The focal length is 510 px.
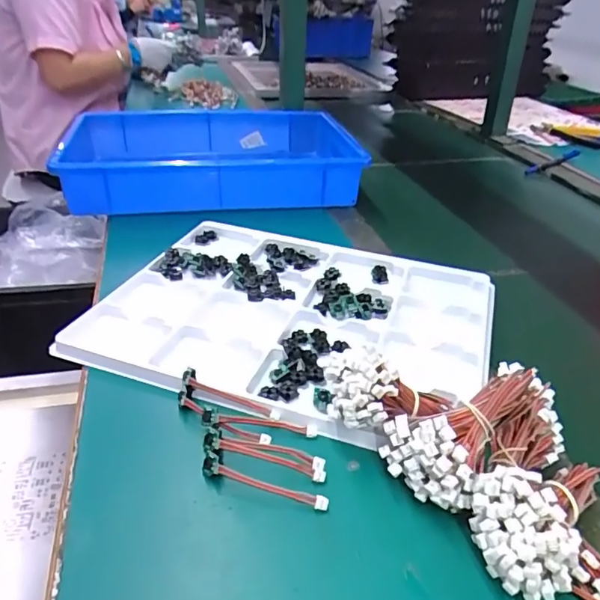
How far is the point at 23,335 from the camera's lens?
96.8cm

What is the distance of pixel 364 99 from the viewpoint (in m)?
1.671

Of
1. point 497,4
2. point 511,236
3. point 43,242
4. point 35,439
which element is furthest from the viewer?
point 497,4

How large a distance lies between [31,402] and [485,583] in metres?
0.693

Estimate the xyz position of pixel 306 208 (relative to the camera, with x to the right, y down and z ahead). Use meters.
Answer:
(0.009, -0.133, 0.742)

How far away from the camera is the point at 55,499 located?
0.634m

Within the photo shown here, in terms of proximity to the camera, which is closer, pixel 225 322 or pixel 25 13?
pixel 225 322

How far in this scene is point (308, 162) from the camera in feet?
2.272

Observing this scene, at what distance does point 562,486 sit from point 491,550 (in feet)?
0.216

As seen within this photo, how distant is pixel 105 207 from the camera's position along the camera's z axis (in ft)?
2.244

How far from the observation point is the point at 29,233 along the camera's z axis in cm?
107.8

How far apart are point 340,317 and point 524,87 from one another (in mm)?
1354

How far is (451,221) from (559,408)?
13.20 inches

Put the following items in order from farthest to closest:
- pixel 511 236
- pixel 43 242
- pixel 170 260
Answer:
pixel 511 236
pixel 43 242
pixel 170 260

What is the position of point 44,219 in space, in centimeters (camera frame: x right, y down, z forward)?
(-59.2, -18.6, 118.1)

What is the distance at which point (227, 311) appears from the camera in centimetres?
51.3

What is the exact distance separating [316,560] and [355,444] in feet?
0.301

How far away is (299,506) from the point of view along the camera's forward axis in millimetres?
329

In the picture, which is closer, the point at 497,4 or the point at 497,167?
the point at 497,167

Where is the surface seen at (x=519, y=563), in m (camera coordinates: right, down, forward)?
(0.118, 0.142, 0.275)

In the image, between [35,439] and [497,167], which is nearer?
[35,439]

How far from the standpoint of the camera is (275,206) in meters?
0.734

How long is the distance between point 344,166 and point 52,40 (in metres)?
0.827
